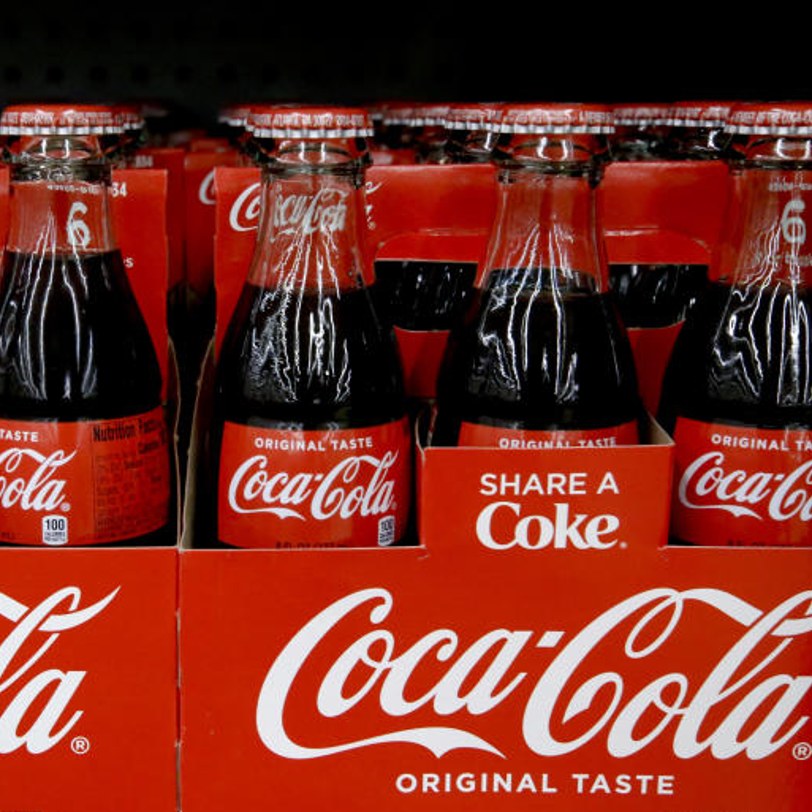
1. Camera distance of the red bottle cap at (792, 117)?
About 46.1 cm.
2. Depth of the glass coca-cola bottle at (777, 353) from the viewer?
About 48.4 cm.
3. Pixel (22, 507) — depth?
About 47.5 cm.
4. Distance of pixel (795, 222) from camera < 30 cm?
Nope.
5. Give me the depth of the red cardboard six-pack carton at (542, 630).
About 44.6 cm.
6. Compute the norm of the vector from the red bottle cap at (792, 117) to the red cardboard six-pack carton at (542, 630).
About 13.7 cm.
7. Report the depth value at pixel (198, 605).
About 44.5 cm.
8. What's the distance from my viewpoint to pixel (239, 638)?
About 44.7 cm.
